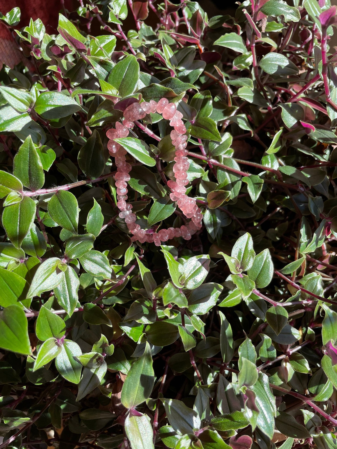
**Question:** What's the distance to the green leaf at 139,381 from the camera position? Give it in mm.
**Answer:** 207 mm.

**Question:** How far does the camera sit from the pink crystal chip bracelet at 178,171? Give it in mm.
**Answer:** 230 mm.

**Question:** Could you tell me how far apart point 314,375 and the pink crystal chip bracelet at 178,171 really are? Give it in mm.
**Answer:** 140 mm.

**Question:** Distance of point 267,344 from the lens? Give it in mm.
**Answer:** 242 mm.

